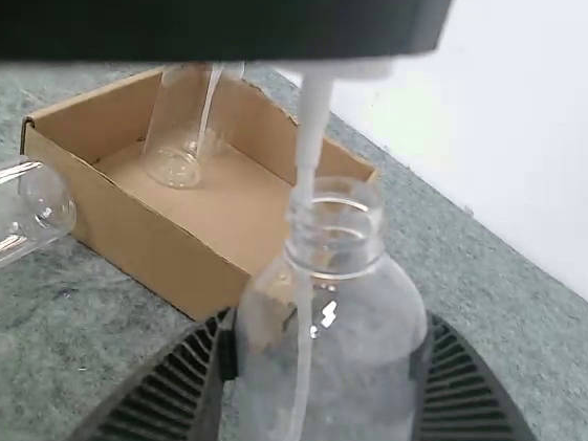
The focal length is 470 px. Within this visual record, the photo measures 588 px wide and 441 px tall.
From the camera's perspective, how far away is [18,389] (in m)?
0.190

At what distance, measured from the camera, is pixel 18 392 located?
0.621 ft

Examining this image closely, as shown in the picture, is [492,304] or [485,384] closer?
[485,384]

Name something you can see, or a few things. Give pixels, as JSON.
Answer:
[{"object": "clear bottle", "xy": [323, 306]}]

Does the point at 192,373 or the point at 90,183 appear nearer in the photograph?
the point at 192,373

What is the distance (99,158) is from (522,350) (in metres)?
0.320

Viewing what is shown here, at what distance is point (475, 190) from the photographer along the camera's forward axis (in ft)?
1.465

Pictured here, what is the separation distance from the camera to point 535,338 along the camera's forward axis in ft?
1.175

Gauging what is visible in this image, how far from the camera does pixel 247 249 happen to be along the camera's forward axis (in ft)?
0.979

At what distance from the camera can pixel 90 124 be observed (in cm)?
26.9

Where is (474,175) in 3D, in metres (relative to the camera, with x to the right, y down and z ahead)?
(0.169, -0.042, 0.441)

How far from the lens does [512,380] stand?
31.4 centimetres

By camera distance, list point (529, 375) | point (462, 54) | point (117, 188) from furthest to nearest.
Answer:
point (462, 54), point (529, 375), point (117, 188)

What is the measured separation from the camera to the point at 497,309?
36.5 centimetres

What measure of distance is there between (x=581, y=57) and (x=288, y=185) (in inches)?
9.70

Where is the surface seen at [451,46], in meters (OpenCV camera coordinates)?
(0.136, -0.150, 0.409)

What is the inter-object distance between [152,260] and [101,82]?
0.188 meters

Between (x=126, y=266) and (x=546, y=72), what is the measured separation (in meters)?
0.350
